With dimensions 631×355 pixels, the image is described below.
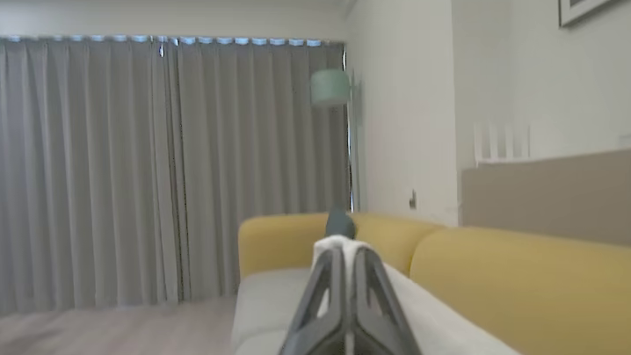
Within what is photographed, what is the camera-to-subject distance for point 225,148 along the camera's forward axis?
3611 mm

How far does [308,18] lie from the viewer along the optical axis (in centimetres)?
377.4

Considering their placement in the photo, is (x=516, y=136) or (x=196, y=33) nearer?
(x=516, y=136)

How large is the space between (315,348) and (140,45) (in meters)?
3.892

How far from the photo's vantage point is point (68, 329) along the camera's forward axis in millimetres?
2827

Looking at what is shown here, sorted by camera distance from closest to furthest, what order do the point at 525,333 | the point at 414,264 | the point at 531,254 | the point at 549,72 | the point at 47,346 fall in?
the point at 525,333 < the point at 531,254 < the point at 414,264 < the point at 549,72 < the point at 47,346

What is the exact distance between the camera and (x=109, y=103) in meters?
3.491

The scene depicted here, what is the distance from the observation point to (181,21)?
3.607 meters

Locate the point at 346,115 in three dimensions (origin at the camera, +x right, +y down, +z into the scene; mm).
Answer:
(275, -528, 3777)

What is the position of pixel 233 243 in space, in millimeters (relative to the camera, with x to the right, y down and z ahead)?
(-674, 553, 3568)

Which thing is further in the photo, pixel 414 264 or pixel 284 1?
pixel 284 1

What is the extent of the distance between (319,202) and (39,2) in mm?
2610

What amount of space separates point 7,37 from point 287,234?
2637 mm

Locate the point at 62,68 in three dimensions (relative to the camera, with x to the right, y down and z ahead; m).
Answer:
(-1.917, -0.825, 3.469)

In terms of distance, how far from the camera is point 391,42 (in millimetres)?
2585

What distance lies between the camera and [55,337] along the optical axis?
264.6 centimetres

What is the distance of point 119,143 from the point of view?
3480 millimetres

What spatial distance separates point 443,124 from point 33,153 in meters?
3.079

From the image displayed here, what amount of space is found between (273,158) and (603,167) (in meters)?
2.859

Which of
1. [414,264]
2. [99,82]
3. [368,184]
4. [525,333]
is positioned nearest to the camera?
[525,333]

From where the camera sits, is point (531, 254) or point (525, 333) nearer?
point (525, 333)

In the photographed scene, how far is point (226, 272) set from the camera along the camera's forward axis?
3.540 meters

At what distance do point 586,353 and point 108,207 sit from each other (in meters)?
3.460
